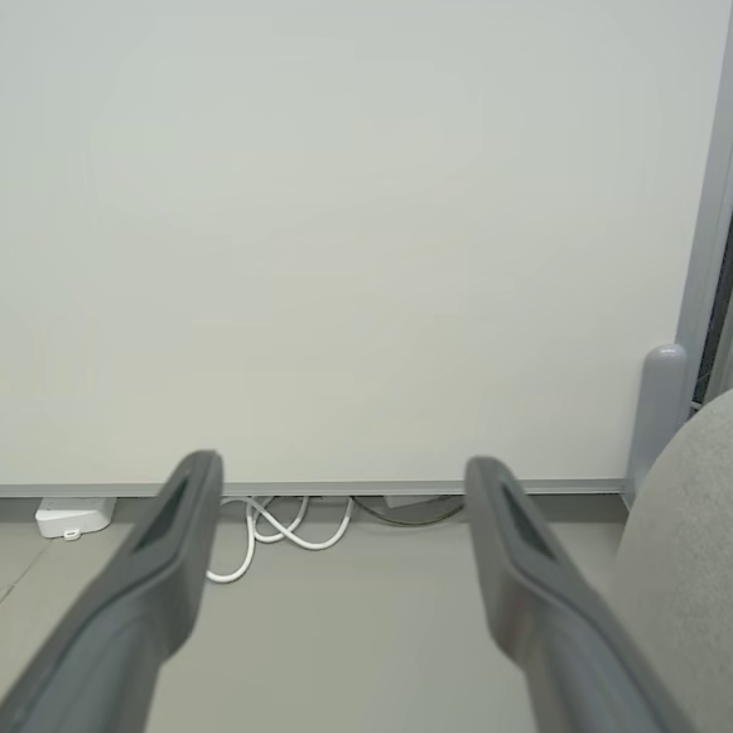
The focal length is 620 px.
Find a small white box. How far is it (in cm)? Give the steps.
Pixel: (70, 519)
Edge pixels: (35, 519), (110, 517)
Apparent size = √((110 - 35)² + (519 - 517)²) = 75 px
Real size ≈ 9.8 cm
Distance = focal length × real size / apparent size = 620 × 9.8 / 75 = 81.0 cm
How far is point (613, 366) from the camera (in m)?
0.63
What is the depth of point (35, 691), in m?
0.07
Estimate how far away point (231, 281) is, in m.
0.63
